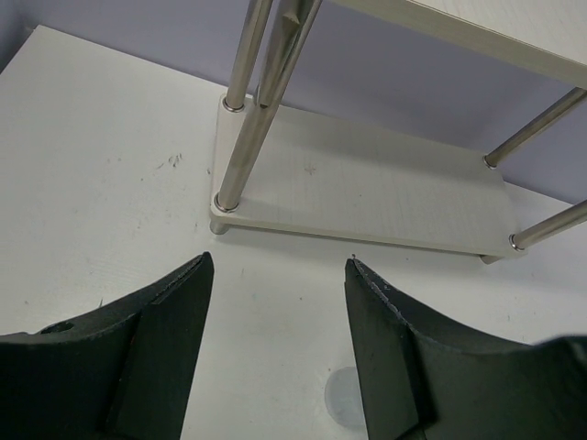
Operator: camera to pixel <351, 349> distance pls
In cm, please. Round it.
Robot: Its depth is about 47 cm.
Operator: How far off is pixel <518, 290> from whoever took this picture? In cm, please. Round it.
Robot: 61 cm.
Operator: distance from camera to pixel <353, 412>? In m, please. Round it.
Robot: Its depth is about 0.43 m.
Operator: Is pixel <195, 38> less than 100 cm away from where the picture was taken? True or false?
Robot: True
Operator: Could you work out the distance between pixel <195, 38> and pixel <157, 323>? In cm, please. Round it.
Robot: Estimated: 55 cm.
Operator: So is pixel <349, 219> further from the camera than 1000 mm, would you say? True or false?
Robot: False
